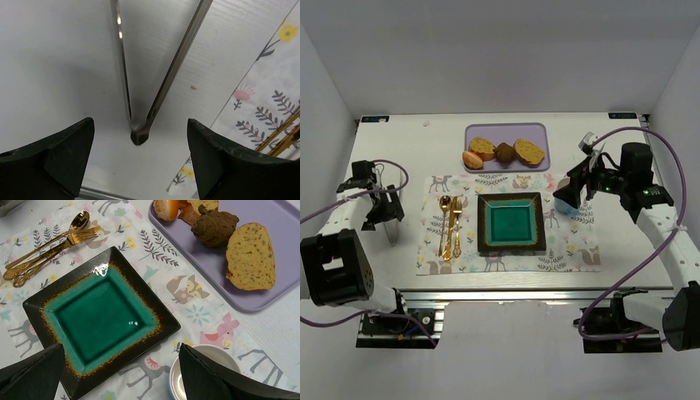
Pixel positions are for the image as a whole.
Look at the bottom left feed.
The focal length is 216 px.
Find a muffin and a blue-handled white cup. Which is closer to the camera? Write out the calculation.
Muffin: pixel (213, 227), depth ≈ 35.3 cm
Blue-handled white cup: pixel (176, 383), depth ≈ 24.9 cm
Comparison: 24.9 < 35.3
Closer: blue-handled white cup
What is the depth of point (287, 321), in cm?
35.2
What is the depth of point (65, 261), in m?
0.441
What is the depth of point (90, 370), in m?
0.348
